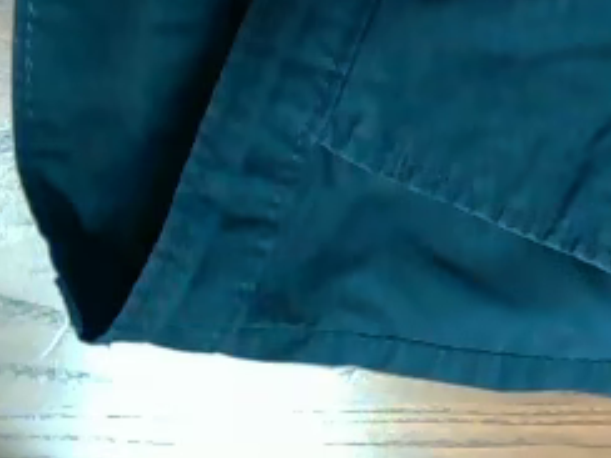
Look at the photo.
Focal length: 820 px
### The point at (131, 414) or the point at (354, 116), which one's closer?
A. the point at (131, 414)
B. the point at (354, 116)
B

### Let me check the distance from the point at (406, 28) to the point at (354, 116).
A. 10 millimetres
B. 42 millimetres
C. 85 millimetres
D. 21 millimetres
D

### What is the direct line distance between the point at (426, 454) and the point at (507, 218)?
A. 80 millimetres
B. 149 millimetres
A

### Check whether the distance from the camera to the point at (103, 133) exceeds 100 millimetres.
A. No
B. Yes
B

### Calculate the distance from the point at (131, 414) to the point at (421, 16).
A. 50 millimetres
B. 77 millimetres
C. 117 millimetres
C

